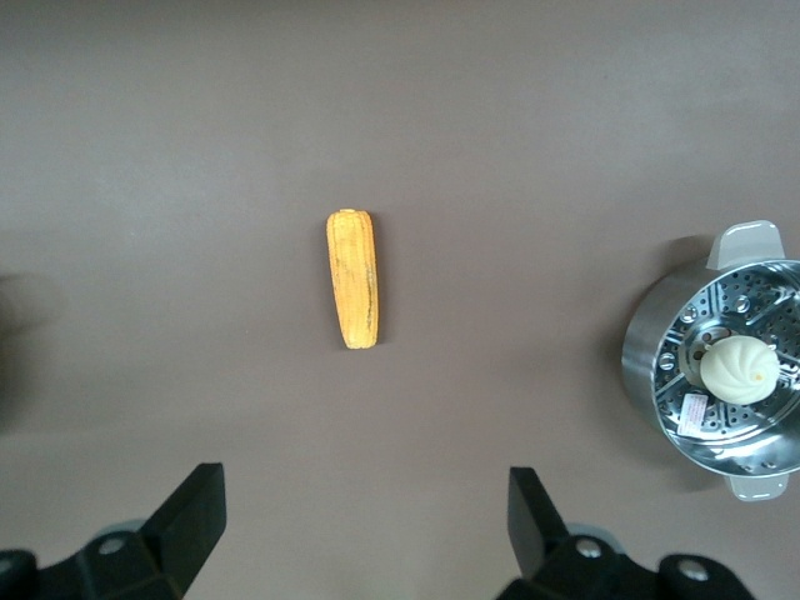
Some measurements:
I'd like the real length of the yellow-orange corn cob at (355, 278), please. 15.5 centimetres
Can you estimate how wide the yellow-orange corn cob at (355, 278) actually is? 5.1 centimetres
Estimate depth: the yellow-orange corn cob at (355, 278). 52.6 centimetres
